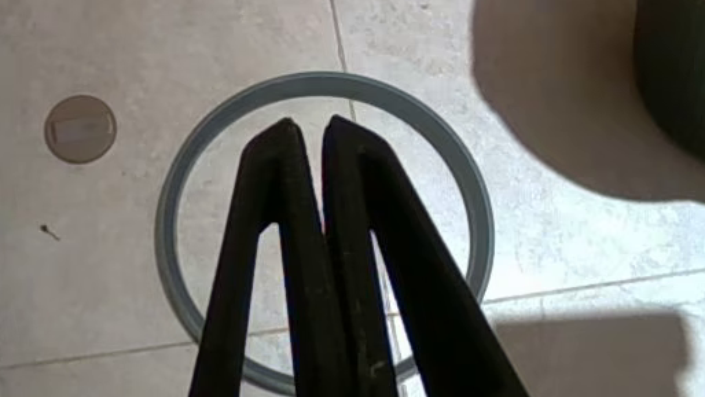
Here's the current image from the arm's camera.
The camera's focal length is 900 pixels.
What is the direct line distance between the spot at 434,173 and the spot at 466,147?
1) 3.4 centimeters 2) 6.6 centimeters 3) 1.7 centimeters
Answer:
1
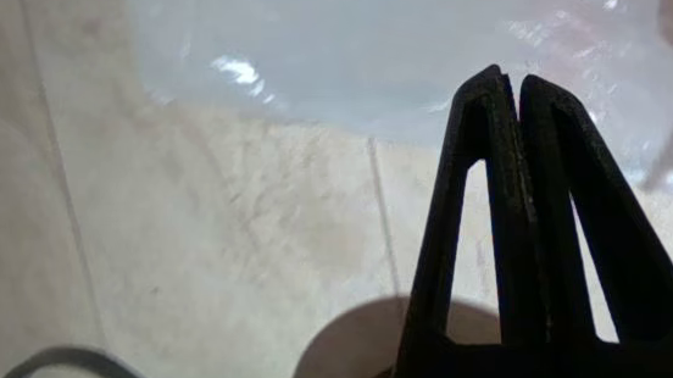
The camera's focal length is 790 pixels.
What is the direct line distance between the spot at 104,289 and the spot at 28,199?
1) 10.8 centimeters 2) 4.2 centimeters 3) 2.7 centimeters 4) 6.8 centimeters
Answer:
1
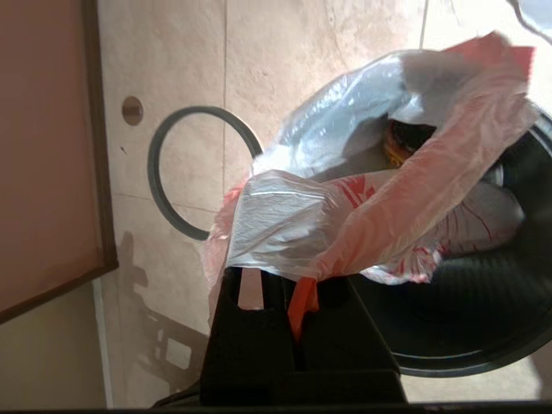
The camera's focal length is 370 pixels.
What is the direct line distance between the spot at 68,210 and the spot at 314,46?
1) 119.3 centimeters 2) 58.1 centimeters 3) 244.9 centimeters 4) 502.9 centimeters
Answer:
2
